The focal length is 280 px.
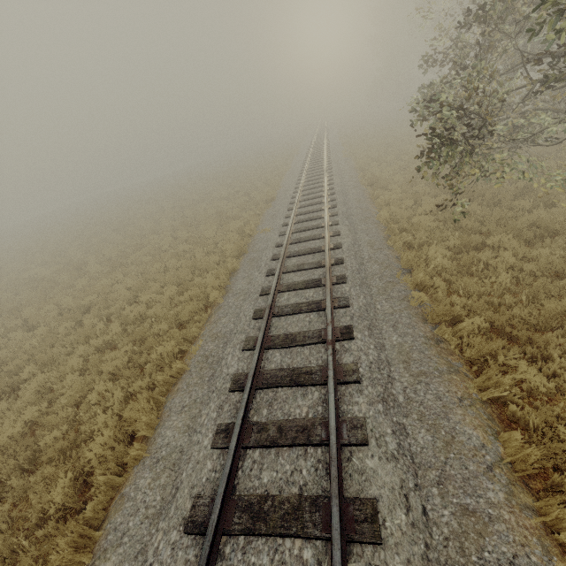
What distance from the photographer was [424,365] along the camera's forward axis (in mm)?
5094

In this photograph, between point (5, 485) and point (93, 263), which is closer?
point (5, 485)

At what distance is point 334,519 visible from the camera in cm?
326

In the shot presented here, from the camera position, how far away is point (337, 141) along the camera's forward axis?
107ft

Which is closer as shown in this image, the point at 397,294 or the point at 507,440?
the point at 507,440

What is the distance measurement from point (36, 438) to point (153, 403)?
280 centimetres

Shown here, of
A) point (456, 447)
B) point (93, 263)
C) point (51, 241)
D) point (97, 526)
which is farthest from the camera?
point (51, 241)

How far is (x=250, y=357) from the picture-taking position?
6.19 meters

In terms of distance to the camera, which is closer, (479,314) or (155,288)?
(479,314)

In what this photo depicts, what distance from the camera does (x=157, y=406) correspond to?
248 inches

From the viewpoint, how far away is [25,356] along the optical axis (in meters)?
8.99

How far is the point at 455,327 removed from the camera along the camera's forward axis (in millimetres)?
5844

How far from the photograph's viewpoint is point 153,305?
10.6m

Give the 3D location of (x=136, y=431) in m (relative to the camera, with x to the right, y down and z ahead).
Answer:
(-2.91, 2.94, 5.62)

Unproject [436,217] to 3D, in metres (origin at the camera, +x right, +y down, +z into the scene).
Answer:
(5.64, -2.42, 10.41)

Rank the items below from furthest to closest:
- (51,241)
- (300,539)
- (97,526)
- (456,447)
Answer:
(51,241)
(97,526)
(456,447)
(300,539)

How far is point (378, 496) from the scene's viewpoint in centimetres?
353

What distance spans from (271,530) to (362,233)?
9.03 m
